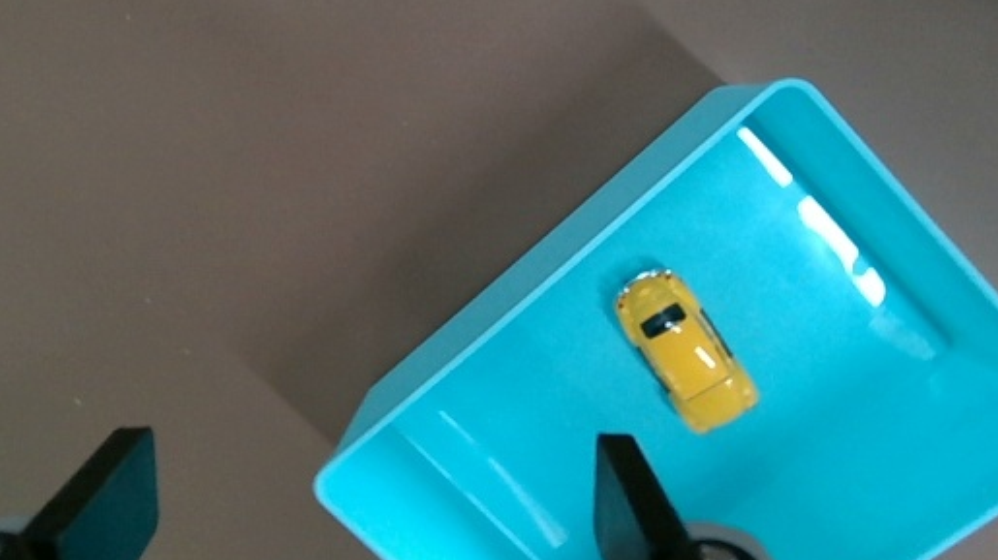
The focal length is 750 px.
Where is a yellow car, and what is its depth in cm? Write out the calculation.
Position in the image: (665, 320)
Opposite edges: (636, 279), (730, 419)
Size in the image = √((730 − 636)² + (419 − 279)²) = 169 px
Real size ≈ 10.0 cm
Distance from the camera = focal length × real size / size in the image = 750 × 10.0 / 169 = 44.4 cm
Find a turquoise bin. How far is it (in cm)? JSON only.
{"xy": [894, 435], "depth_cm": 44.0}
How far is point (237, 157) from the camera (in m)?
0.466
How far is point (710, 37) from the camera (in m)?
0.429
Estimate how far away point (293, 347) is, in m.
0.489
